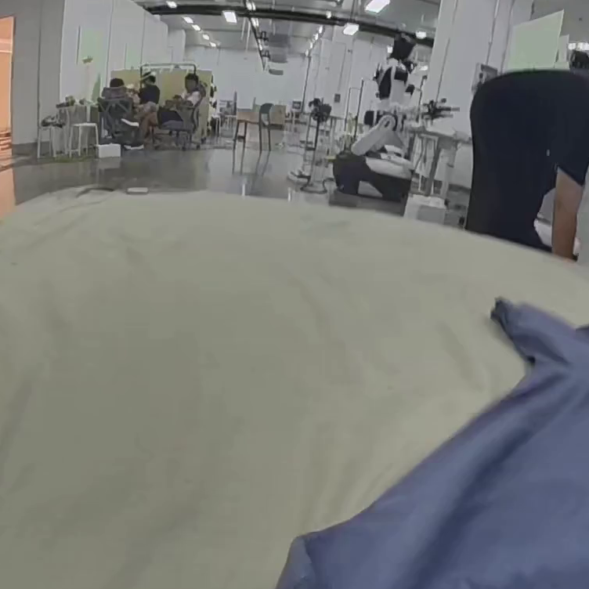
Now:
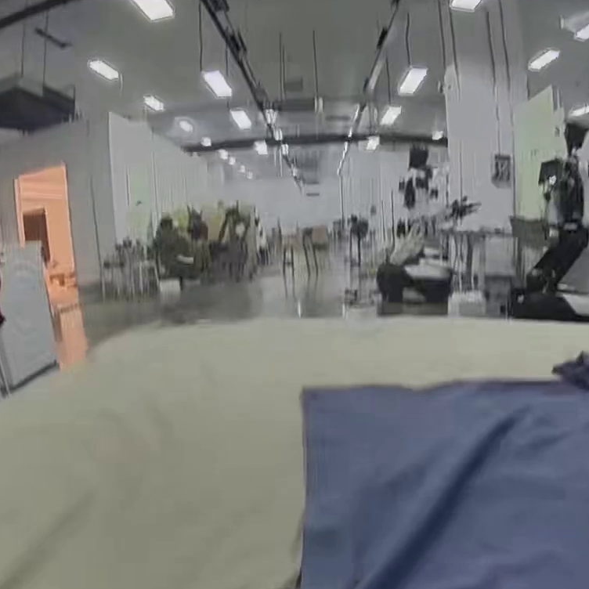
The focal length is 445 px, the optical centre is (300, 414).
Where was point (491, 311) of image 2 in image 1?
[449, 220]
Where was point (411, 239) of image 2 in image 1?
[377, 131]
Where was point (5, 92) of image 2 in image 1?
out of view
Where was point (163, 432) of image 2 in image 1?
[53, 347]
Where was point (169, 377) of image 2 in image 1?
[79, 259]
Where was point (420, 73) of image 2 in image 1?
out of view
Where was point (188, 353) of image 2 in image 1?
[109, 227]
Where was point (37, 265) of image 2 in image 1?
out of view
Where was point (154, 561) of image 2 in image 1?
out of view
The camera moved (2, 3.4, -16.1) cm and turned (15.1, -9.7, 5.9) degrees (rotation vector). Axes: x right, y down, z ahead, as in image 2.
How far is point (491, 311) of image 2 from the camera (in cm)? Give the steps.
Match in image 1: (449, 220)
Lens distortion: too large to triangulate
Depth ≈ 361.6 cm
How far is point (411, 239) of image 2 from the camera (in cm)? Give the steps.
Match in image 1: (377, 131)
Lens distortion: too large to triangulate
Depth ≈ 401.1 cm
